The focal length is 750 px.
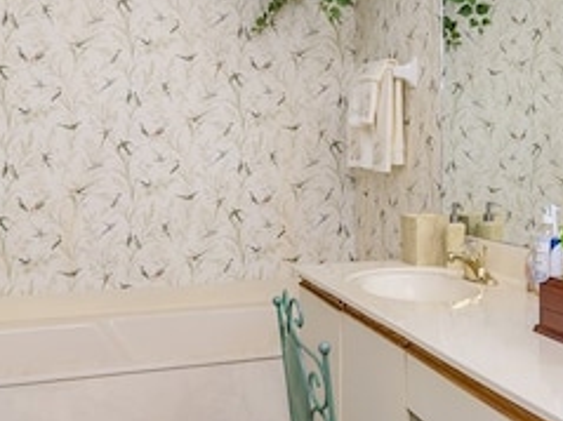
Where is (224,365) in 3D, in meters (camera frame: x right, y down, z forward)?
(-0.17, 0.51, 2.62)

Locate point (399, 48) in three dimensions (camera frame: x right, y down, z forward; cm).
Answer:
(46, -63, 285)

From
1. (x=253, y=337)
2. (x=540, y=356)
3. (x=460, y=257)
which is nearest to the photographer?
(x=540, y=356)

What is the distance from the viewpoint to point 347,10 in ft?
11.1

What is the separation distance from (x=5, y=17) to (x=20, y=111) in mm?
369

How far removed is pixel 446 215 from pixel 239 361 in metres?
0.86

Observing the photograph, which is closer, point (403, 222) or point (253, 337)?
point (403, 222)

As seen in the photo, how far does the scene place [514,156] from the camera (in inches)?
83.7

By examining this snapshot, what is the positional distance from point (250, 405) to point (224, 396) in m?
0.10

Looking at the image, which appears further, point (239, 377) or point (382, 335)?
point (239, 377)

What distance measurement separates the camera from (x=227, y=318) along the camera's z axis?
10.4 ft

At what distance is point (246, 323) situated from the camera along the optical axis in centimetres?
318

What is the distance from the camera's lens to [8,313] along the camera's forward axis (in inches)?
124

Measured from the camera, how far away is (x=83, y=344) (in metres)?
3.04

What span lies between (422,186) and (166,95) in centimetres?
121

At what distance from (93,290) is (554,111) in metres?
2.09

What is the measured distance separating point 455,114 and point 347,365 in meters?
0.92

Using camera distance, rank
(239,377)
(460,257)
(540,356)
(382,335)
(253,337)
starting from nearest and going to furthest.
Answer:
(540,356) → (382,335) → (460,257) → (239,377) → (253,337)

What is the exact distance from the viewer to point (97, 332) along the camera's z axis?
304 centimetres

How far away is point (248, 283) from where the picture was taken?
3.40 metres

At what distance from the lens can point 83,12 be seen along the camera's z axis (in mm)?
3176

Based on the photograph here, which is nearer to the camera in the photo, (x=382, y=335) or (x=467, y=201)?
(x=382, y=335)

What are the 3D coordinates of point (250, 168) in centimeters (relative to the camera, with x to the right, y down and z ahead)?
(-12, -19, 337)
